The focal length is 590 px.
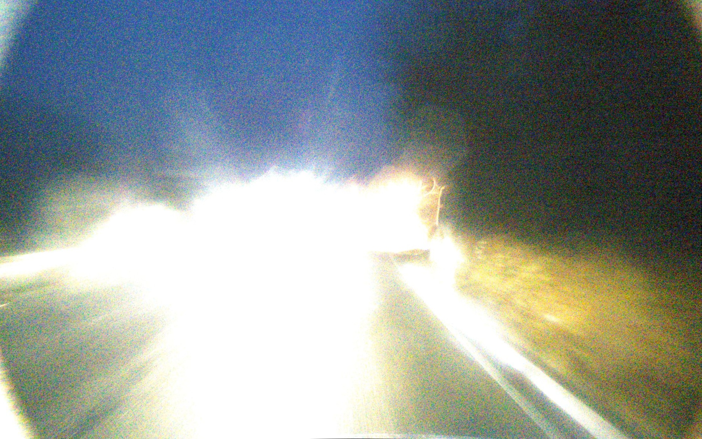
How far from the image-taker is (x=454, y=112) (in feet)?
76.3

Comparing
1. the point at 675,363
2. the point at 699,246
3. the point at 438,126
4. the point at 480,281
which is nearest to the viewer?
the point at 675,363

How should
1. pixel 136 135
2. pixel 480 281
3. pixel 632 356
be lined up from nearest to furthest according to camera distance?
pixel 632 356 < pixel 480 281 < pixel 136 135

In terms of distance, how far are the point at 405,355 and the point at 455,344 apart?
1088 millimetres

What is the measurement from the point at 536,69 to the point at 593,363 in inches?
350

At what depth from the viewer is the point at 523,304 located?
31.5ft

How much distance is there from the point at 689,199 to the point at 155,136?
13.4 metres

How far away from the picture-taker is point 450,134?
25.8 meters

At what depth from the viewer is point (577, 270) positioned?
9683 mm

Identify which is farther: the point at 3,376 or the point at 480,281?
the point at 480,281

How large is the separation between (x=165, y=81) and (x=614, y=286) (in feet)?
43.2

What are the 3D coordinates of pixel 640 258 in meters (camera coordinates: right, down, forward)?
(4.26, 0.61, 8.87)

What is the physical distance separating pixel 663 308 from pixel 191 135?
44.4ft

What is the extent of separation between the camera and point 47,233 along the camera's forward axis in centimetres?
1588

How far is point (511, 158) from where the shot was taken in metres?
17.7

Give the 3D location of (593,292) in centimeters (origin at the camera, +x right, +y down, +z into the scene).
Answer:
(336, 103, 835)

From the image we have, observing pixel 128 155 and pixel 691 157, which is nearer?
pixel 691 157

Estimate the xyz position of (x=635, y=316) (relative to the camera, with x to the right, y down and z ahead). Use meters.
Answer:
(3.31, 1.14, 7.02)

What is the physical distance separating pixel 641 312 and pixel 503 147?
44.1 feet

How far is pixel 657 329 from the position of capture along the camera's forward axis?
20.7 ft

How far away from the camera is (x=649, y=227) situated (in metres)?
10.3

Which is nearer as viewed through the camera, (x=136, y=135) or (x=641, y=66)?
(x=641, y=66)

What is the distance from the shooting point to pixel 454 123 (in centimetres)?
2599
